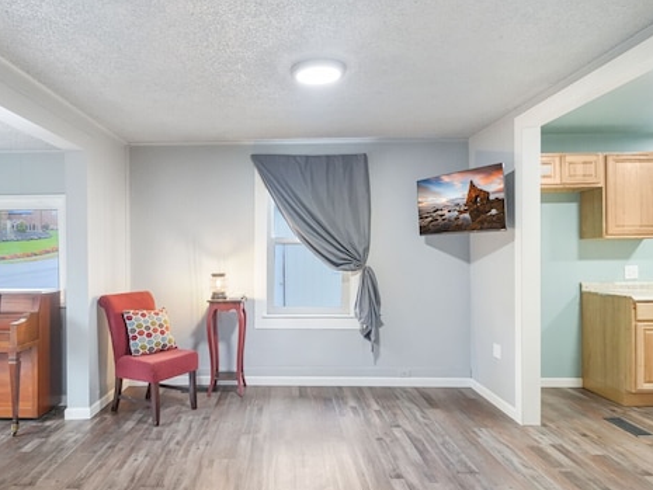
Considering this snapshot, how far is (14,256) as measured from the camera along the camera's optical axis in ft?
12.5

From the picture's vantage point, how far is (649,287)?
4413 millimetres

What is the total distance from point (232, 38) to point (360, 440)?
2.71m

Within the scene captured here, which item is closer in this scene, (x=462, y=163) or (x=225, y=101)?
(x=225, y=101)

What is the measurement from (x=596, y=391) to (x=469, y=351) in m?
1.16

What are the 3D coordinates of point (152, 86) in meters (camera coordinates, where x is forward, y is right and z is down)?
(2.71, -1.17, -1.05)

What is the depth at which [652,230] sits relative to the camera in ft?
13.7

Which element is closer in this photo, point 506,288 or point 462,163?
point 506,288

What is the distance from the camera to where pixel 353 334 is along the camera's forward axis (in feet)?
14.1

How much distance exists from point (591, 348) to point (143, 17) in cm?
462

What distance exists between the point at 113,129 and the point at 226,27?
7.02 ft

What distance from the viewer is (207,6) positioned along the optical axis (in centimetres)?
187

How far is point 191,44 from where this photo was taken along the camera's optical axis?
2.19m

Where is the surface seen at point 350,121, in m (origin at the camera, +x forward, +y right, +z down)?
(3.69, 0.18, -1.06)

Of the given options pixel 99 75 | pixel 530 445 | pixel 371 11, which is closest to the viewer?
pixel 371 11

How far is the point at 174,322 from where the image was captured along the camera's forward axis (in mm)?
4116

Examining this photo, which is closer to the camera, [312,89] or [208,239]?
[312,89]

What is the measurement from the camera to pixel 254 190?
13.9 feet

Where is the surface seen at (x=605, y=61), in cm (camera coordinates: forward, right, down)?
(265, 158, -105)

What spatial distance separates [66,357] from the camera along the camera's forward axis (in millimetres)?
3336

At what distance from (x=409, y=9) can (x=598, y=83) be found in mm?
1418

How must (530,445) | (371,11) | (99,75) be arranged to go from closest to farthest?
1. (371,11)
2. (99,75)
3. (530,445)

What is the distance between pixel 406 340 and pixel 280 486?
2.29 meters
